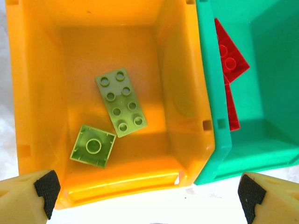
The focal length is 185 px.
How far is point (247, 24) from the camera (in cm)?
21.9
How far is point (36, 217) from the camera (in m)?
0.078
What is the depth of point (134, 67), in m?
0.194
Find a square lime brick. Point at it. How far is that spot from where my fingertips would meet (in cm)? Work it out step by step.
Where the fingertips would meet: pixel (147, 180), depth ≈ 9.4 cm
Square lime brick: pixel (92, 145), depth ≈ 16.4 cm
Forward = object depth - fingertip depth = 16.4 - 9.4 = 7.0 cm
Right of the fingertips ≈ -4.9 cm
Down from the fingertips ≈ -0.5 cm
Distance = √(forward² + right² + down²) = √(7.0² + (-4.9)² + (-0.5)²) = 8.6 cm
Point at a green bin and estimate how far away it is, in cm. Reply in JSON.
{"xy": [210, 84], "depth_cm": 12.6}
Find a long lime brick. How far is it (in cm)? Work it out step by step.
Location: (121, 101)
Edge pixels: (109, 72), (133, 131)
Apparent span = √((133 - 109)² + (131 - 72)²) = 64 px
True span ≈ 6.3 cm
Depth = focal length · true span / apparent span = 185 · 6.3 / 64 = 18.2 cm
